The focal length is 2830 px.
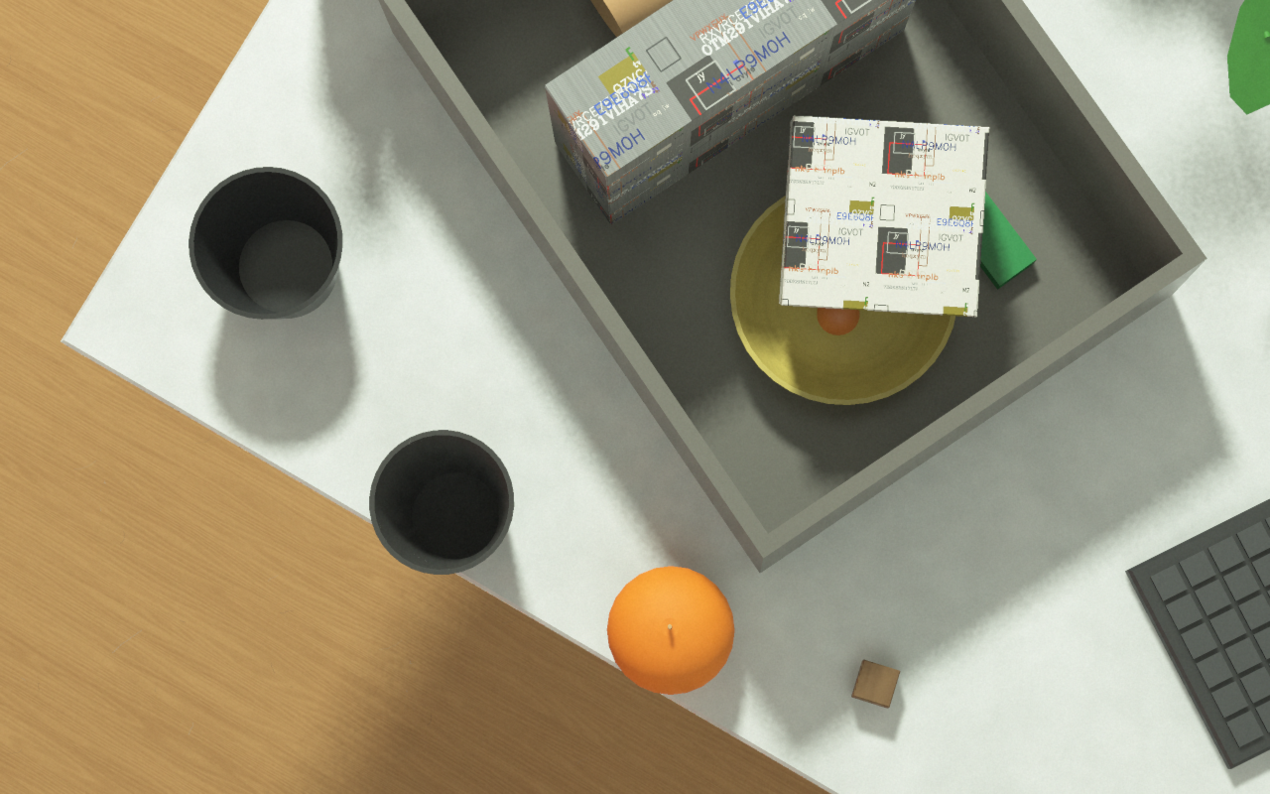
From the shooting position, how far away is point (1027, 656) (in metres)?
1.675

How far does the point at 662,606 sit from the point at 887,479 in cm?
14.8

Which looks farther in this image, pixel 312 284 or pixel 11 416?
pixel 11 416

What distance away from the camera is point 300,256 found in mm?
1715

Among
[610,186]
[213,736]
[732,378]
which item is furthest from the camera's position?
[213,736]

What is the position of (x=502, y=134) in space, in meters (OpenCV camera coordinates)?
(-0.081, -0.160, 1.723)

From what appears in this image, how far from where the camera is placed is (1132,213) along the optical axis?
5.348ft

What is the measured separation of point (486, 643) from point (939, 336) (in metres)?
0.759

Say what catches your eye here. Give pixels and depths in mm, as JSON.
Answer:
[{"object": "block", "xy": [875, 684], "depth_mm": 1653}]

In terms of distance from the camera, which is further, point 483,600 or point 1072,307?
point 483,600

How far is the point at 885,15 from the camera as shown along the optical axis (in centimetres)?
163.2

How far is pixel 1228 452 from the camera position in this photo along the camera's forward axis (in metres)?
1.688

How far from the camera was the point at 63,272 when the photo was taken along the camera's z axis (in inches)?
93.49

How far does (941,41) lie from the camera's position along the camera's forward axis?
1723 millimetres

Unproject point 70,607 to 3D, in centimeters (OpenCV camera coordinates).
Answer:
(-46.6, 17.4, 233.7)

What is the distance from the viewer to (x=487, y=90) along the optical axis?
1.727 meters

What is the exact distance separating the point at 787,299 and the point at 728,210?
13.5cm

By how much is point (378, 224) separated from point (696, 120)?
9.91 inches
